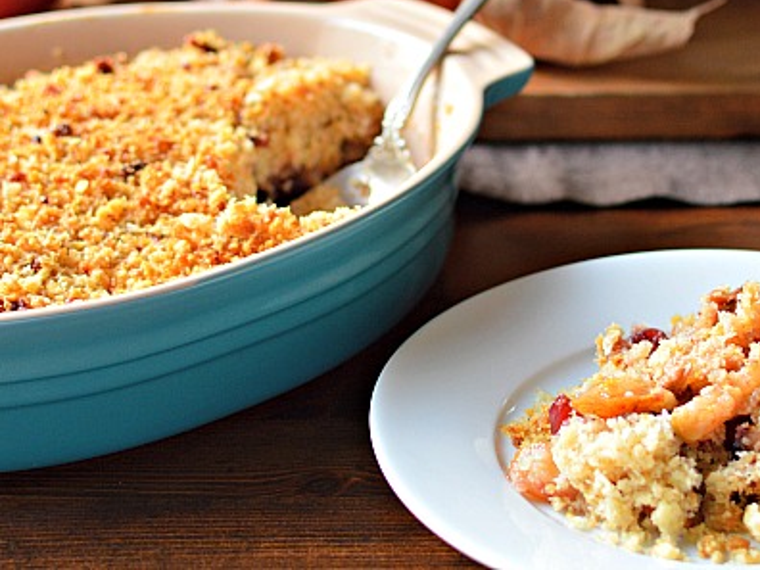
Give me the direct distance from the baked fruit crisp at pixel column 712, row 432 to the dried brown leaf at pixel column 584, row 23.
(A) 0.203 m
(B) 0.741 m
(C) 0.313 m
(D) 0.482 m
C
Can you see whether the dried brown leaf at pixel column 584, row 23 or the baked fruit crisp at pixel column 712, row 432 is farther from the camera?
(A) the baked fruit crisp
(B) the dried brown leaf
B
